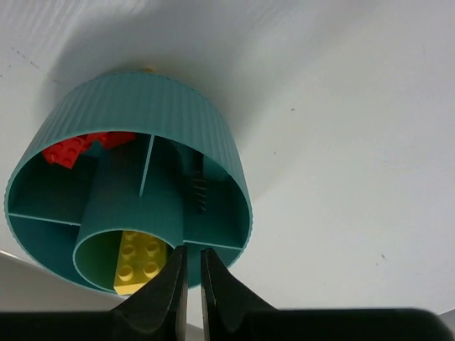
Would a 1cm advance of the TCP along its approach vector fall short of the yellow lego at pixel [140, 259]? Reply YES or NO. YES.
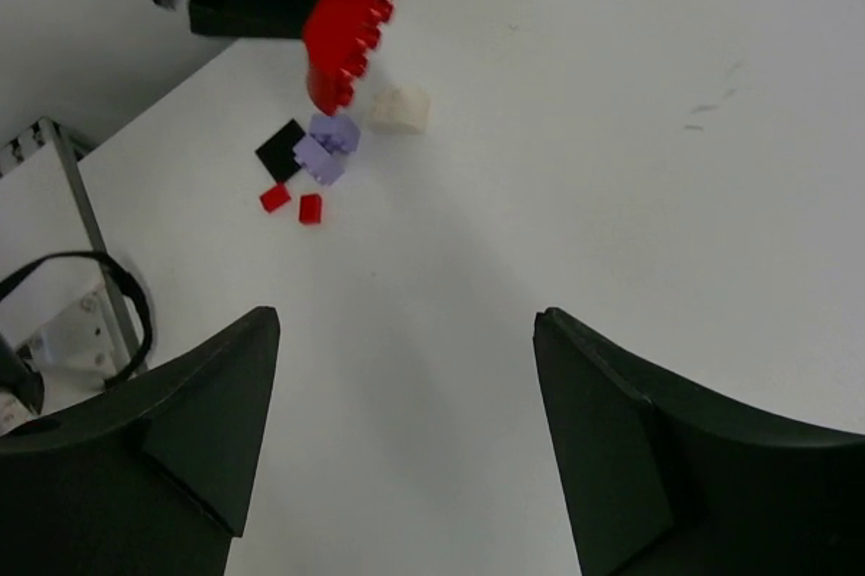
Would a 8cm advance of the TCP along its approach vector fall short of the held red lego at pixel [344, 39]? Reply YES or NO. YES.
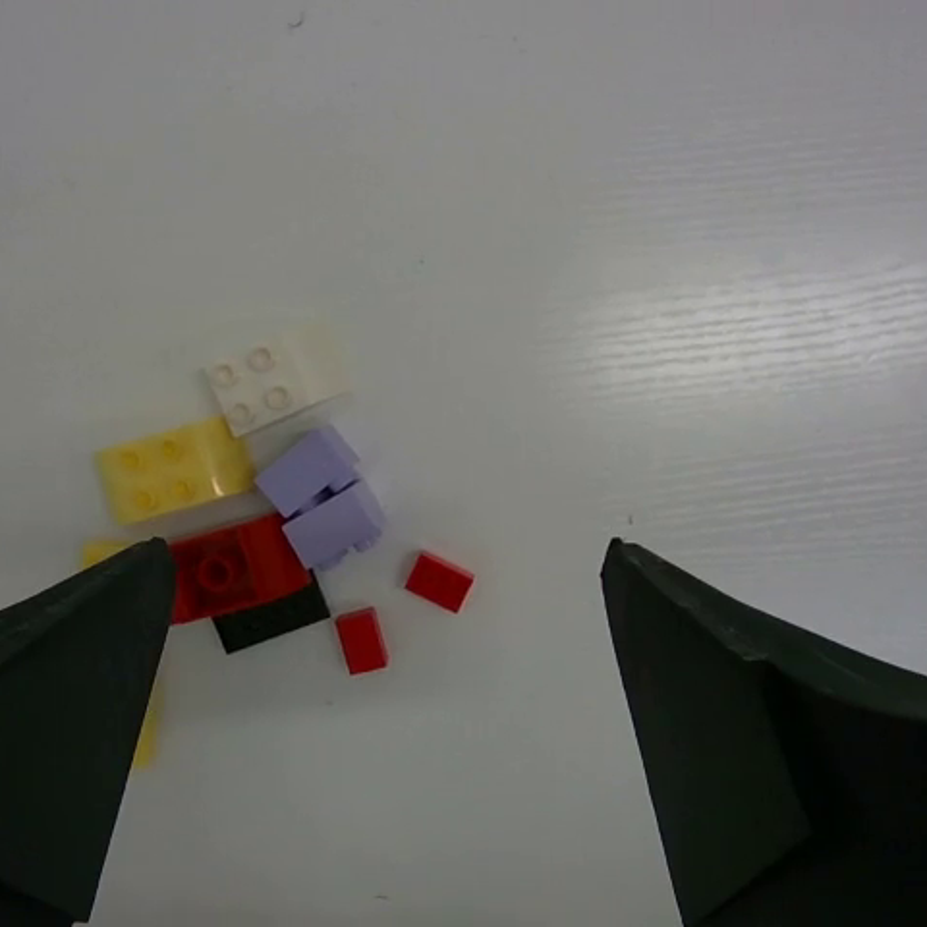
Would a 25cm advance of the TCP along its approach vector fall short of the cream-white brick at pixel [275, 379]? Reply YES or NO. NO.
